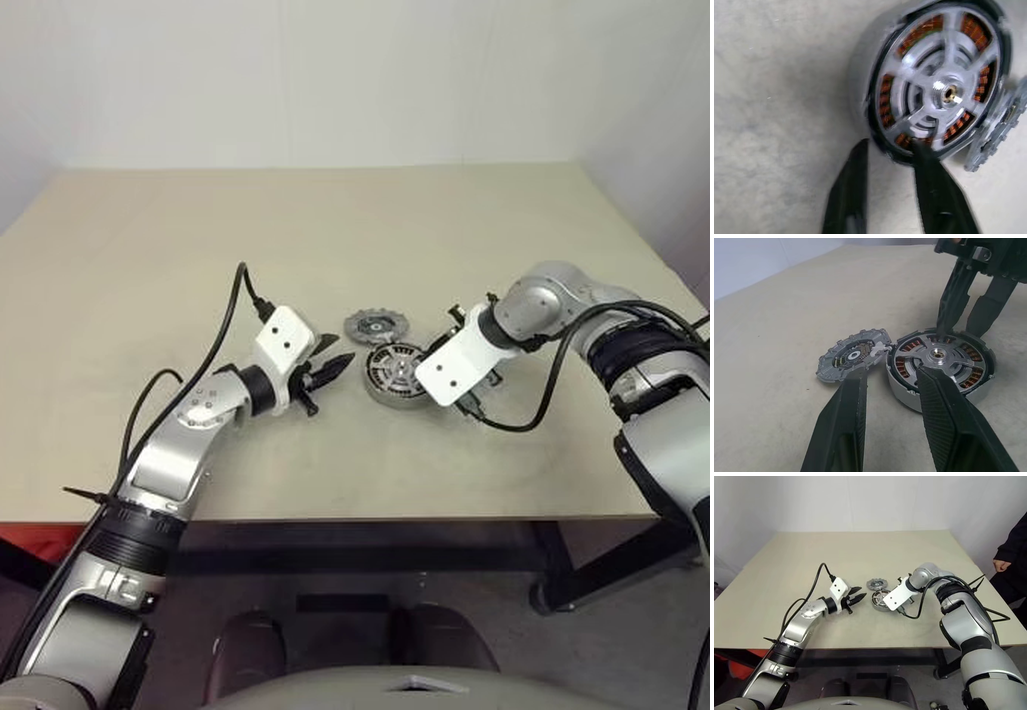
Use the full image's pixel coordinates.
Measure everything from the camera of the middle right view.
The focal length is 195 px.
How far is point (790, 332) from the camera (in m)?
0.321
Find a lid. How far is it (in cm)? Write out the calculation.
Pixel: (853, 357)
Opposite edges: (816, 372), (889, 338)
Span in pixels = sqrt((889 - 816)**2 + (372 - 338)**2) = 81 px
Physical span ~ 9.1 cm
Distance from the camera = focal length * physical span / span in pixels = 195 * 9.1 / 81 = 21.9 cm
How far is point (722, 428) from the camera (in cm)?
19.1
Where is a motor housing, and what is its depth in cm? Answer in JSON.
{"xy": [940, 365], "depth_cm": 17.3}
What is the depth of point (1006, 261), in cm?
13.1
